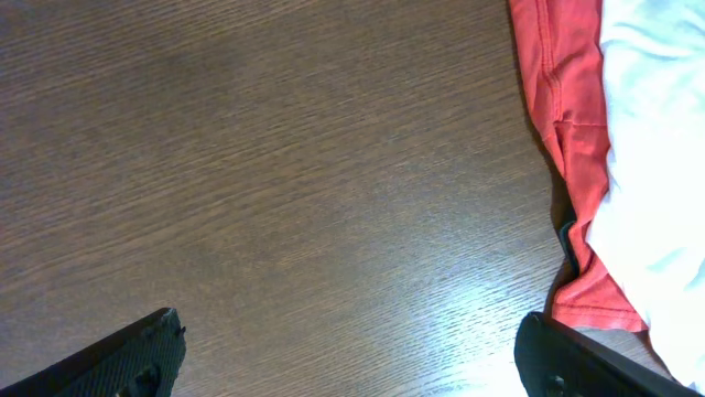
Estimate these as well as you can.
lateral and vertical end effector move to the red garment at pixel (556, 23) (inches; use signs: + is right and up): [5, 3]
the white garment at pixel (644, 235) depth from viewpoint (inches): 9
the white garment at pixel (644, 235) left or right of hand: right
